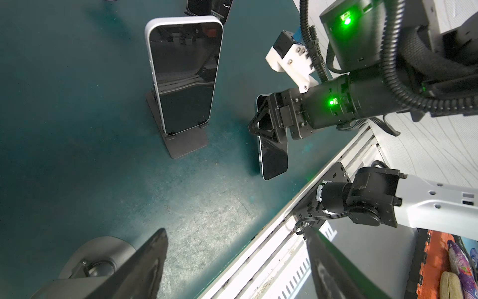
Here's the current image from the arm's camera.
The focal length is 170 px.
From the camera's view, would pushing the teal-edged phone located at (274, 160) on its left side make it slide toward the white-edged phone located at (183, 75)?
no

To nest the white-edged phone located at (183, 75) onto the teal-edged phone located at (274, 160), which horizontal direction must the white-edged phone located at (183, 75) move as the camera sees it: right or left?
right

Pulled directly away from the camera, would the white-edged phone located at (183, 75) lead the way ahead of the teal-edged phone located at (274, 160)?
no

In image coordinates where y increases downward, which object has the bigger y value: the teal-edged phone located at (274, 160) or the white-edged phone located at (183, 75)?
the teal-edged phone

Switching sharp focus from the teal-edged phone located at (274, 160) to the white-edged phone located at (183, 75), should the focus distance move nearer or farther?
nearer

